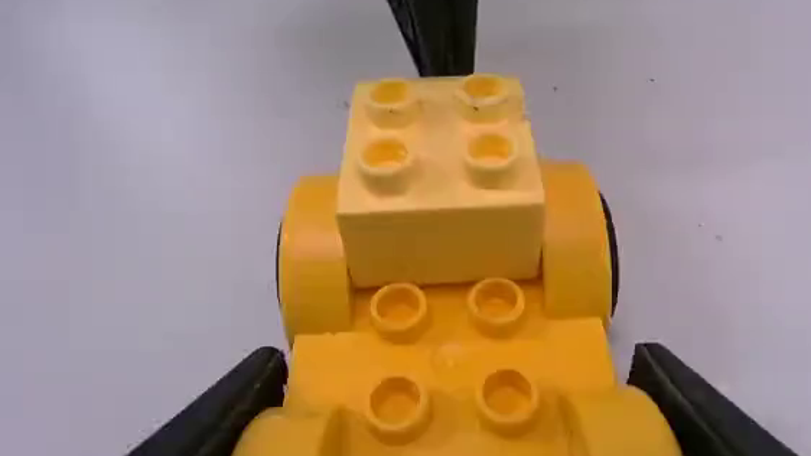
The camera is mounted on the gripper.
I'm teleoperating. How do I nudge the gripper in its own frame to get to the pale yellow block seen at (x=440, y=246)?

0.4 centimetres left / 2.3 centimetres up / 0.6 centimetres forward

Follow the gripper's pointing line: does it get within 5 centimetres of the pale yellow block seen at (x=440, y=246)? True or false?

True

